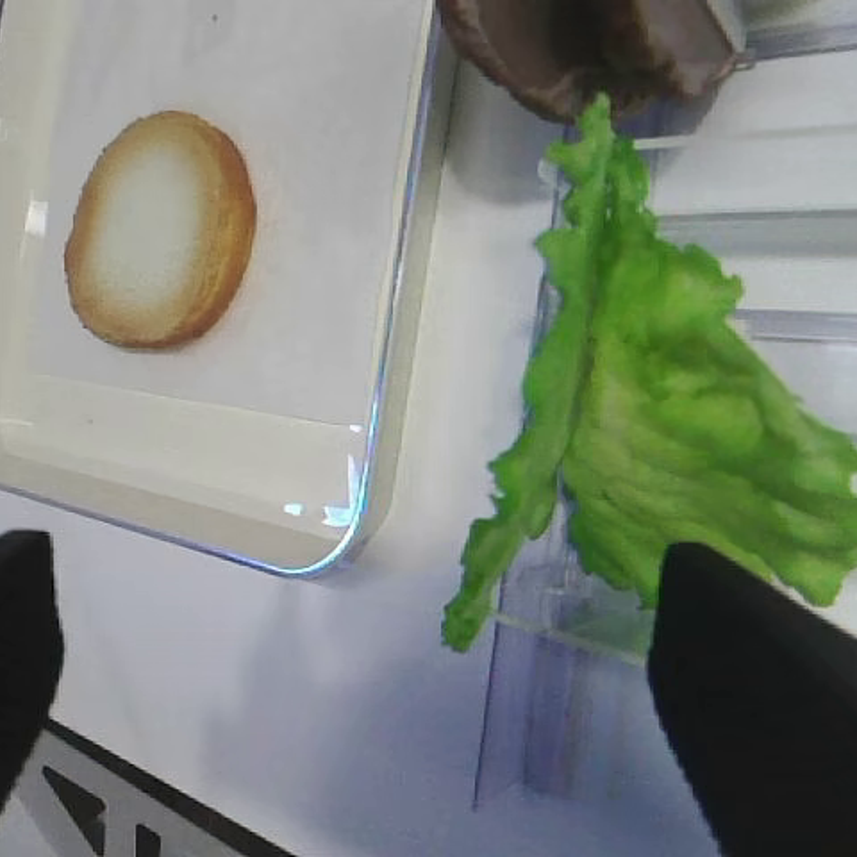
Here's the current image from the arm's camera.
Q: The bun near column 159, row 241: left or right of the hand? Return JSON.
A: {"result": "left"}
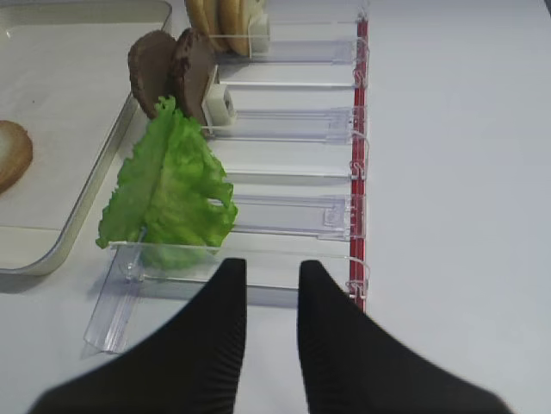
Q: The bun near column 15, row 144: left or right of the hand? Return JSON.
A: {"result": "left"}
